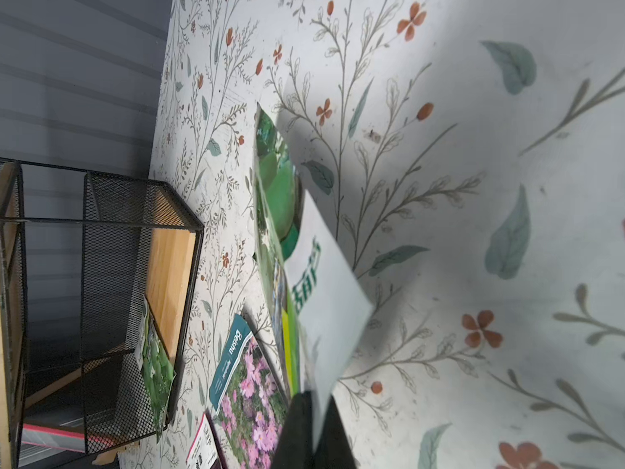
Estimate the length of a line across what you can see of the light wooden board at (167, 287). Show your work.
True size ≈ 15.0 cm
Edges: (161, 339), (174, 230)
Size in the image = √((174 - 161)² + (339 - 230)²) = 110 px
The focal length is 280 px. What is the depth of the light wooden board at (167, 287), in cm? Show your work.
Depth = focal length × true size / size in the image = 280 × 15.0 / 110 = 38.2 cm
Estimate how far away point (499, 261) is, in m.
0.11
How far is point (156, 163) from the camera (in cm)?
47.0
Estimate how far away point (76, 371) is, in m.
0.63
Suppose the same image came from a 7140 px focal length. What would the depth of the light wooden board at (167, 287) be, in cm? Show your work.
Depth = focal length × true size / size in the image = 7140 × 15.0 / 110 = 973.6 cm
